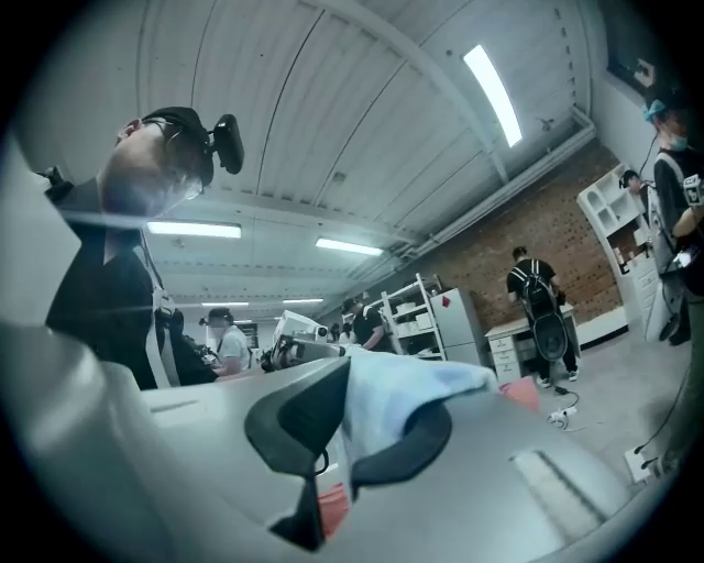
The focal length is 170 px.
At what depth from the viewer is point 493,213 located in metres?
2.253

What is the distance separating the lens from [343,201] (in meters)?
2.168

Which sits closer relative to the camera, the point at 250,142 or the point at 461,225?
the point at 250,142

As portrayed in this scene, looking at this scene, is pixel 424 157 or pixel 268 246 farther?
pixel 268 246

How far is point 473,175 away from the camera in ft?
6.452

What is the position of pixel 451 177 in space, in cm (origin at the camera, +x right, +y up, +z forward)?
(139.5, 144.0, 199.9)

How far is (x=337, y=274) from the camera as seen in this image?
13.629ft

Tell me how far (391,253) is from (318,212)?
196.4 cm

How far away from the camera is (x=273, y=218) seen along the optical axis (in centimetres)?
203.0

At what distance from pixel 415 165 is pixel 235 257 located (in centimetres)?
330.7

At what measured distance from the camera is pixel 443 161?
173.4 centimetres

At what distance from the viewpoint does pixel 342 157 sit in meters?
1.559

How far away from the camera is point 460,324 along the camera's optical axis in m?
2.200

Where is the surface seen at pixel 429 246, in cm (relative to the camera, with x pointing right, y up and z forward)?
(145.3, 58.7, 306.1)

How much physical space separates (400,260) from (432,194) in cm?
160.3

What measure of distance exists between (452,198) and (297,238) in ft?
8.896

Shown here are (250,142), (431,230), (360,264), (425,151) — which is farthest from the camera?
(360,264)

